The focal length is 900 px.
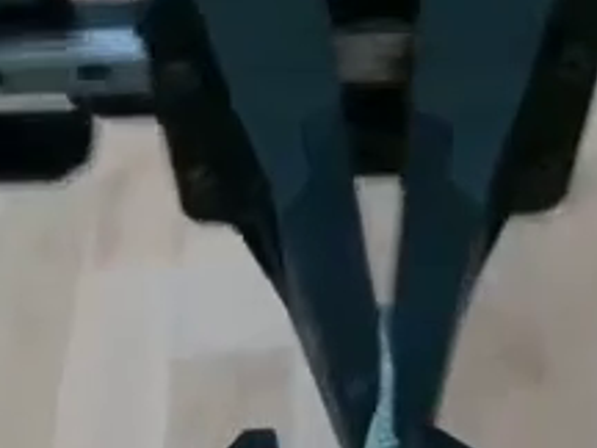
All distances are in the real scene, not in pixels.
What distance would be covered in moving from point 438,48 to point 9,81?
0.081 meters

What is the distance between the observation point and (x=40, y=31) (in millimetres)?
164

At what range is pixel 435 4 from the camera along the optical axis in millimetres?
140

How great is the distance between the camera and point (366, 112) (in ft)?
0.568

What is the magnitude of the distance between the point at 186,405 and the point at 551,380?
0.441ft

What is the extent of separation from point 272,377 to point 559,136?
0.666 ft

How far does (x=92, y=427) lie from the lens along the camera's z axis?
0.338 meters

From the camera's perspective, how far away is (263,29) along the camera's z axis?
0.456 ft

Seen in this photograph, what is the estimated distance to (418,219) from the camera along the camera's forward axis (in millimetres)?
123

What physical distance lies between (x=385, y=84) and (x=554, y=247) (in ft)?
0.681

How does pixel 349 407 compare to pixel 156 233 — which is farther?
pixel 156 233

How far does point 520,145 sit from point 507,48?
2.1 cm

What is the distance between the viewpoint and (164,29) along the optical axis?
14.6 centimetres

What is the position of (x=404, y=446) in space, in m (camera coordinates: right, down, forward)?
(0.012, 0.026, 0.105)

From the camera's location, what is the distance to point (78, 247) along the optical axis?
0.397 metres

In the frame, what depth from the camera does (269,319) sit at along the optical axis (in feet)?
1.169

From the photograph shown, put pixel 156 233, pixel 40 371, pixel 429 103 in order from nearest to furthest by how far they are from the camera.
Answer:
1. pixel 429 103
2. pixel 40 371
3. pixel 156 233

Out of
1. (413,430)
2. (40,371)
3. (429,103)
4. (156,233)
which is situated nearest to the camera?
(413,430)

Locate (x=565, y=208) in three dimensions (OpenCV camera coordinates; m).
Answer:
(0.106, -0.005, 0.366)

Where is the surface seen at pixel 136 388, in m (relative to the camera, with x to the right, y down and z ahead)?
(-0.064, 0.065, 0.346)

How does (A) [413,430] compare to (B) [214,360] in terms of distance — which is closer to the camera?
(A) [413,430]

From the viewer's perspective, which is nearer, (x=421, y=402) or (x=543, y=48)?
(x=421, y=402)

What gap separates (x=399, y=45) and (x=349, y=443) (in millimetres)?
77
